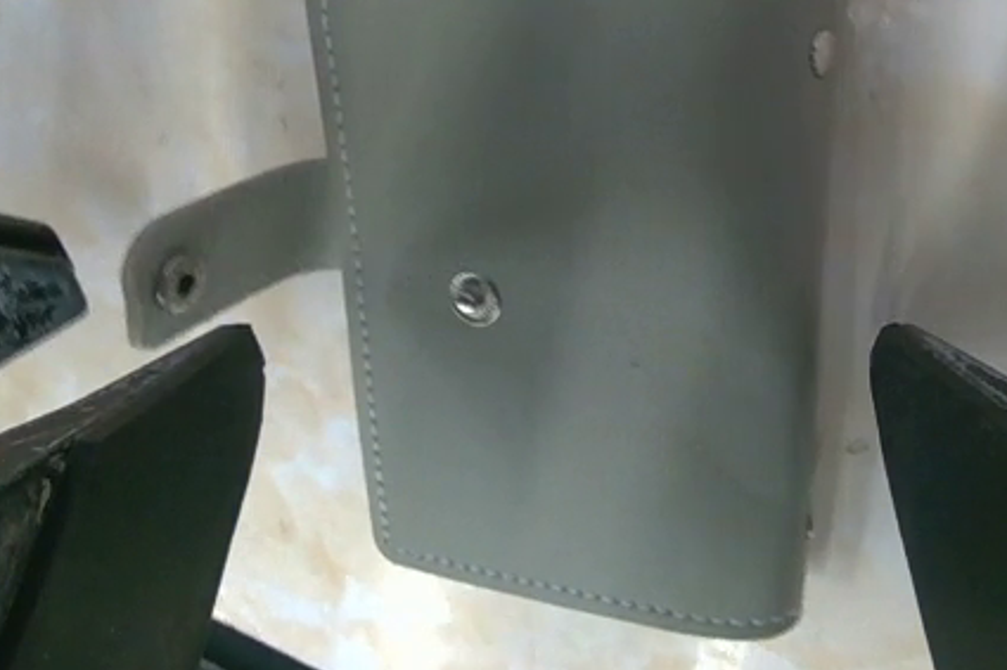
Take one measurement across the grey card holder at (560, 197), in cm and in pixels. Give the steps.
Actual size ≈ 9.6 cm
Edge pixels: (141, 238), (819, 288)
Size in pixels = √((819 − 141)² + (288 − 238)²) = 680 px
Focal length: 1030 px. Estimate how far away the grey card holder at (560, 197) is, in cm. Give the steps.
Distance = focal length × actual size / size in pixels = 1030 × 9.6 / 680 = 14.5 cm
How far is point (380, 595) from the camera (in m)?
0.207
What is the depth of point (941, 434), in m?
0.120
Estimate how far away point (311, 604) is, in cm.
21.6
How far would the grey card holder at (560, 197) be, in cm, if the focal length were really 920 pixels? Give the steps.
Distance = focal length × actual size / size in pixels = 920 × 9.6 / 680 = 13.0 cm
